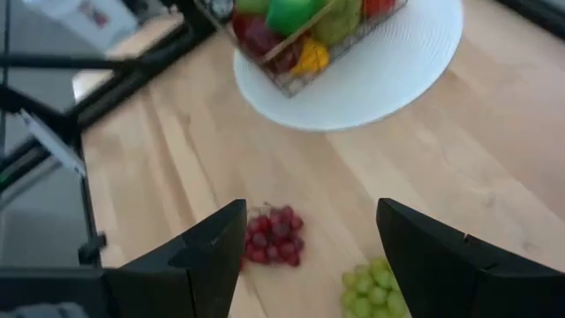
Question: After going 8.1 centimeters forward, am I still short of the green grapes at <369, 284>? (Y/N)
Answer: Y

Question: the move, not forward, that aims the claw at the green grapes at <369, 284>?
Answer: right by 7.6 centimeters, then down by 16.2 centimeters

